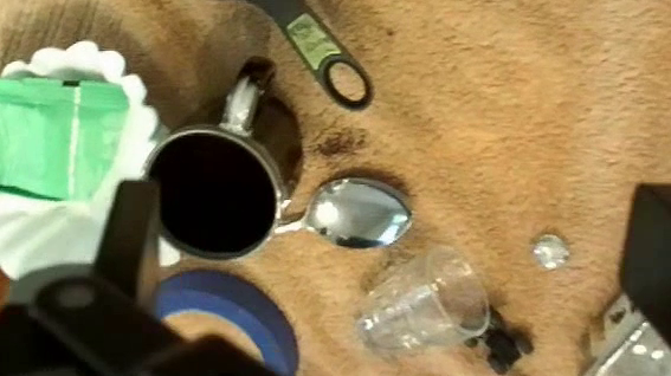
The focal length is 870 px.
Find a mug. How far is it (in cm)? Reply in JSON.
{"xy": [225, 164], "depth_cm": 47.1}
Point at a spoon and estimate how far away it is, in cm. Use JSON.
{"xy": [356, 214], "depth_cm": 48.1}
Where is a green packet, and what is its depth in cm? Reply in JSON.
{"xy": [52, 120], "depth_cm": 50.0}
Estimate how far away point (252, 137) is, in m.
0.428
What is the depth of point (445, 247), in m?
0.488
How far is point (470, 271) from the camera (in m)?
0.488
